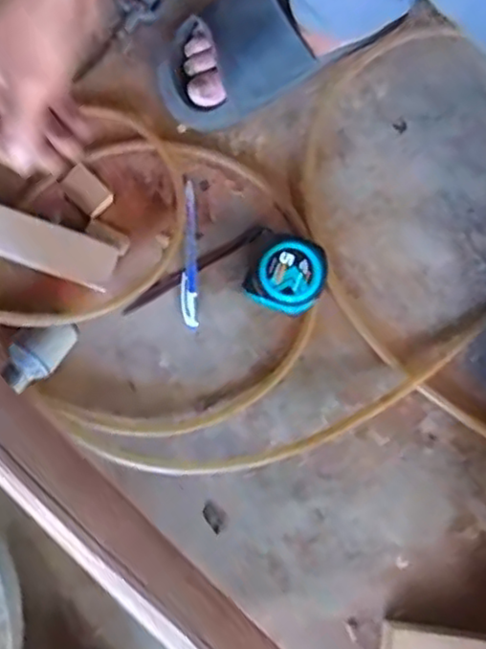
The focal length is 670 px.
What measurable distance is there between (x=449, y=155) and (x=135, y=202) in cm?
28.9

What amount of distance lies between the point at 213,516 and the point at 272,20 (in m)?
0.42

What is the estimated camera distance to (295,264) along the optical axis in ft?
1.81

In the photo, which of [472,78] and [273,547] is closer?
[273,547]

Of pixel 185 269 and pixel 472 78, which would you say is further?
pixel 472 78

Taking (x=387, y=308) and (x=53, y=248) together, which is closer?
(x=53, y=248)

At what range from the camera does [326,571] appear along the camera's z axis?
1.899ft

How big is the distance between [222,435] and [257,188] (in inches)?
8.54

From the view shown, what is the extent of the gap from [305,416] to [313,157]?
227 mm

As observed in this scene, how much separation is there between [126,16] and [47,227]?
0.710 ft

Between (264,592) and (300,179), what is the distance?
13.62 inches

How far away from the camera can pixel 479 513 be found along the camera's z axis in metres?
0.61

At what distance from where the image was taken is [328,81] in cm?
60.7

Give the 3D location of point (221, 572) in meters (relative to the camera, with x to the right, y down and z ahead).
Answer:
(-0.021, 0.197, 0.565)

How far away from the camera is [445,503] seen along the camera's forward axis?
60.5 cm

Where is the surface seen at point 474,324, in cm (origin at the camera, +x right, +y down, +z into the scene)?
(19.6, -0.3, 61.3)

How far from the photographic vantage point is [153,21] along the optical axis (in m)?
0.59

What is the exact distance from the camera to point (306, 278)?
1.804ft

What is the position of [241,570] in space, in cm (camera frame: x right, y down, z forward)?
(-0.5, 19.6, 57.0)

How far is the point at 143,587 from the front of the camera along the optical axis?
437 mm

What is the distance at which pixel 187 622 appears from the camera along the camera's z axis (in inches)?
17.55
